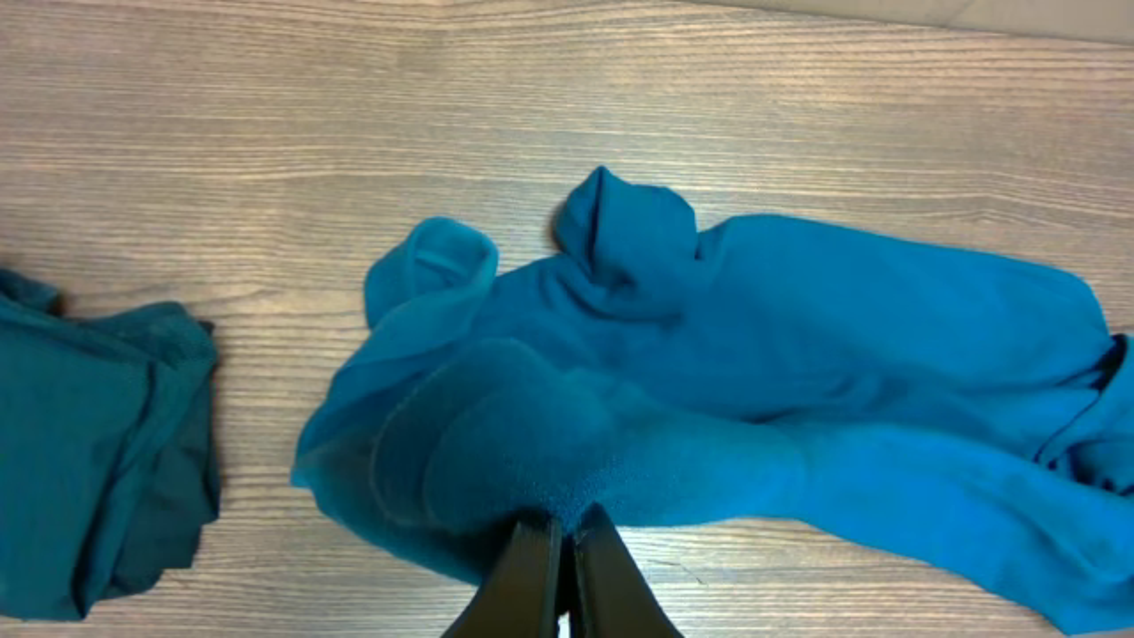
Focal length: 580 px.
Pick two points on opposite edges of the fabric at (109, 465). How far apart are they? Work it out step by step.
Physical size ≈ 17.0 cm
Edges: (109, 318), (109, 596)
Apparent size = 596 − 318 = 278 px
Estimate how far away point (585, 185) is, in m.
0.421
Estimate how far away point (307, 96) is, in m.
0.426
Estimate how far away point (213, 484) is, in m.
0.357
